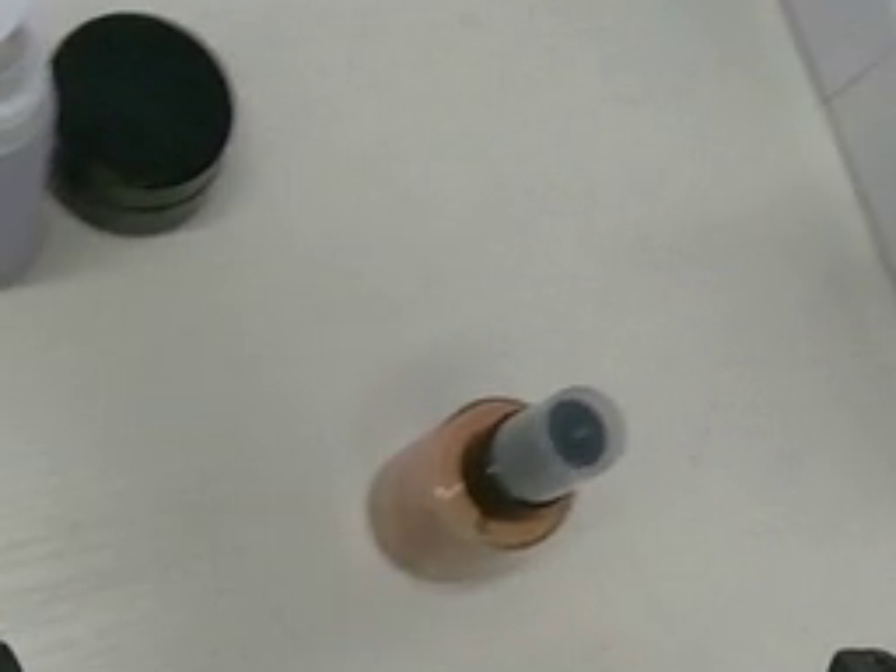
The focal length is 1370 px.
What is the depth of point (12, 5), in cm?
23.8
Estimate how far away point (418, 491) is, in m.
0.320
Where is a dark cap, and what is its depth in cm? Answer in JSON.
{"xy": [148, 110], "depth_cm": 32.1}
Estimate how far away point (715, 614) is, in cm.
38.6
